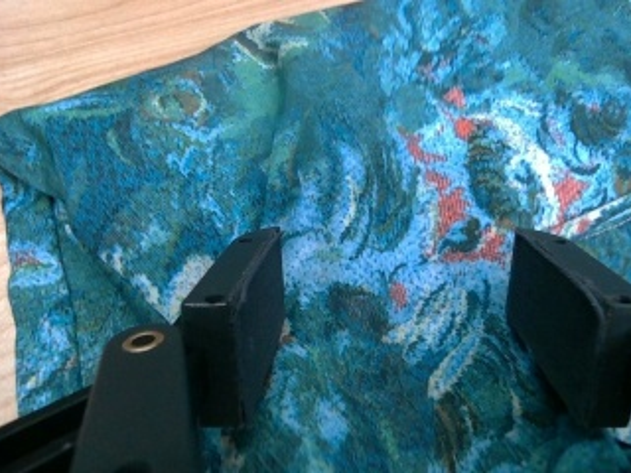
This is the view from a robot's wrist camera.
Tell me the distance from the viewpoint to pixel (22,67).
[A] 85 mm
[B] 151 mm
B
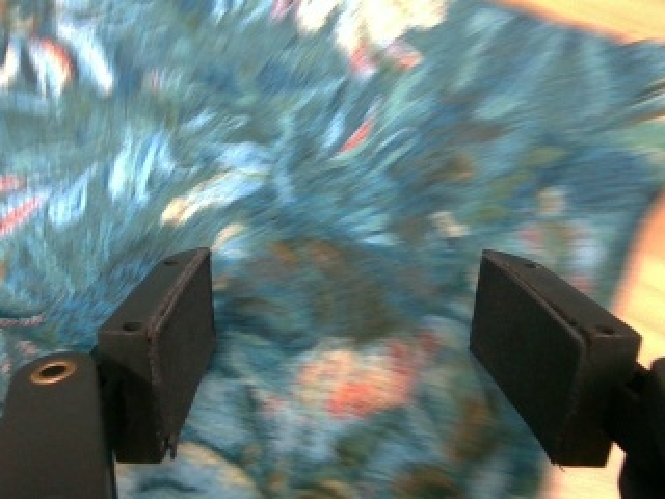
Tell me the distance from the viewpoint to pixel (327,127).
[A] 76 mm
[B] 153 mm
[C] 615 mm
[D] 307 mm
B
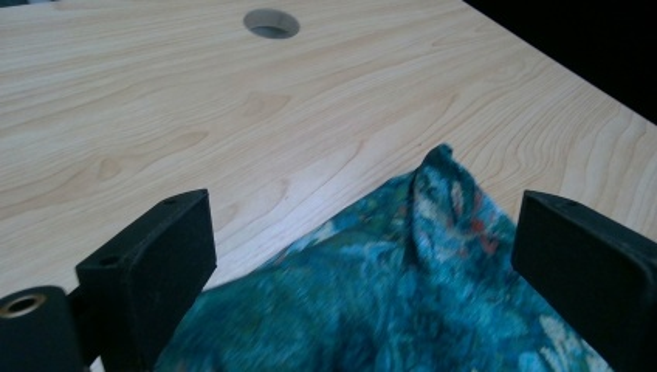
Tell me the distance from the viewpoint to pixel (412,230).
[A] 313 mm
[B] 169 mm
B
